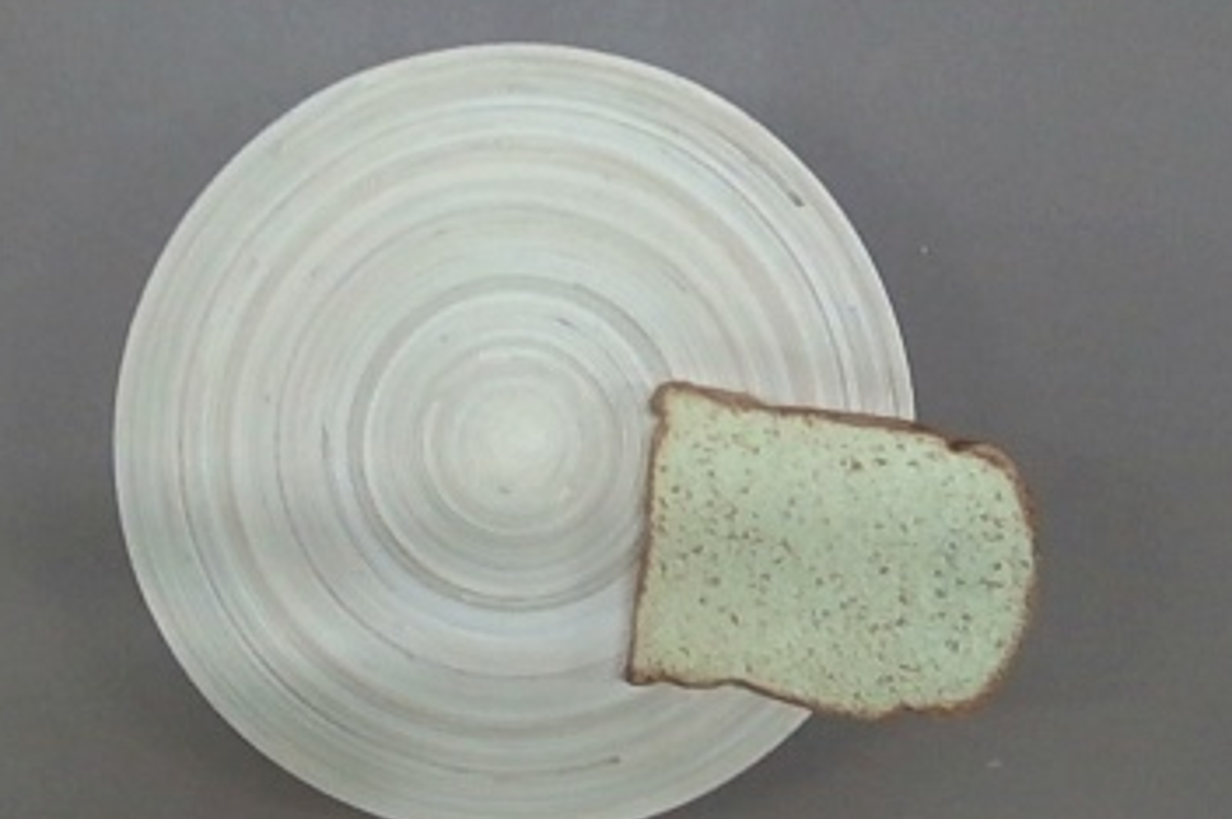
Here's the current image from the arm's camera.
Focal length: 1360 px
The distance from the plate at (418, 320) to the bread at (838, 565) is 18 cm.
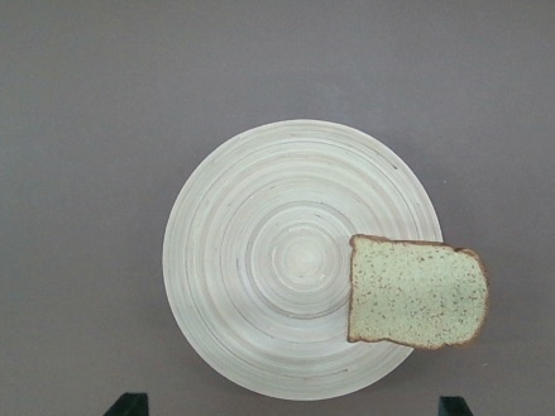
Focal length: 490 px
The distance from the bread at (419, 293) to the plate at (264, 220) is 18 cm.
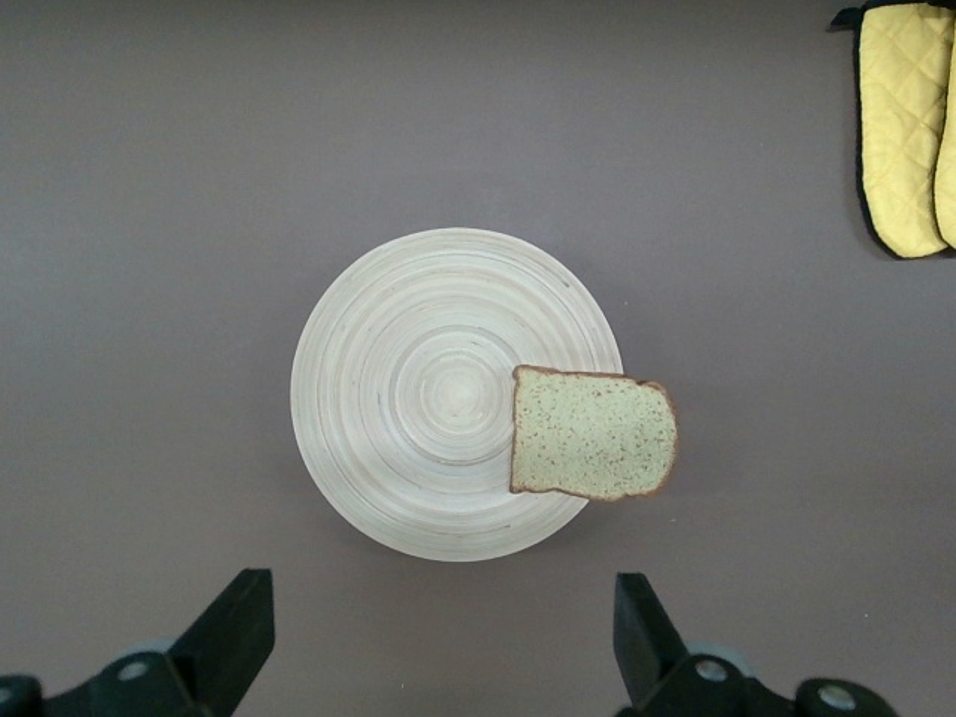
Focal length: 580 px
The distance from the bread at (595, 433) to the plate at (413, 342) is 18 cm.
